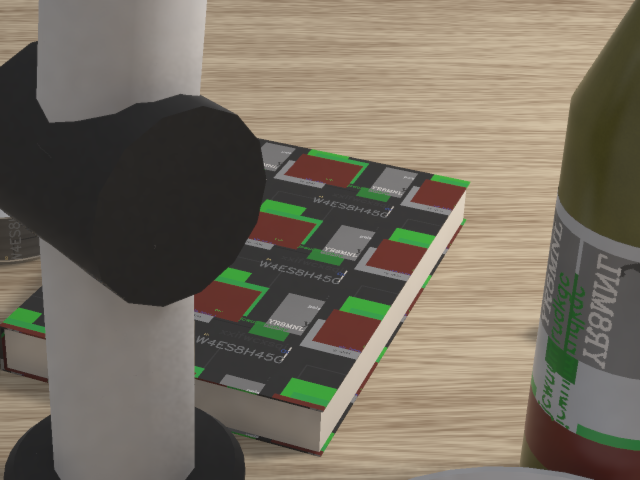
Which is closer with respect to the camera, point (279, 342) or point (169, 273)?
point (169, 273)

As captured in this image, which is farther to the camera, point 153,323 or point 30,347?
point 30,347

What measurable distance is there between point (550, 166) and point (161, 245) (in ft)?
1.502

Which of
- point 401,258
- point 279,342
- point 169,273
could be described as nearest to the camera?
point 169,273

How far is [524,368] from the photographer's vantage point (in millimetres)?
691

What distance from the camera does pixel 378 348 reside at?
0.689 meters

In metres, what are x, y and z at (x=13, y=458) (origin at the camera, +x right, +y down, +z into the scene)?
(-0.121, 0.086, 0.561)

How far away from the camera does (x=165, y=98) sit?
1.525 feet

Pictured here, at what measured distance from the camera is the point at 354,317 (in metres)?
0.677

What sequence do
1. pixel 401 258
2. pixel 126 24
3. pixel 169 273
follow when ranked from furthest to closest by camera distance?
pixel 401 258
pixel 169 273
pixel 126 24

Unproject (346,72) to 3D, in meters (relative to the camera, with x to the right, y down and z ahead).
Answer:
(0.019, -0.118, 1.001)

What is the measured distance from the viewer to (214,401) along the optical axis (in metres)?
0.635

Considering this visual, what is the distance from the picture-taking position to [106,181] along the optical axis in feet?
1.465

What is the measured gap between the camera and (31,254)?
2.469 feet

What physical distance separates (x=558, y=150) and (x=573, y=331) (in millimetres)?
394

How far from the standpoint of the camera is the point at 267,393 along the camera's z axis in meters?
0.621

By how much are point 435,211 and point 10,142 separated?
33.8 cm

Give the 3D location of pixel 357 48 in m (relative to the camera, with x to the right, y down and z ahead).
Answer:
(0.028, -0.141, 1.040)

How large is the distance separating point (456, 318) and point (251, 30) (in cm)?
40.8

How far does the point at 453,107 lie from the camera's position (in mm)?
956

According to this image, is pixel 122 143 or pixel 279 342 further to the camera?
pixel 279 342

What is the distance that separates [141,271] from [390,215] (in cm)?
31.1

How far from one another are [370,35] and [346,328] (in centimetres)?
44.2
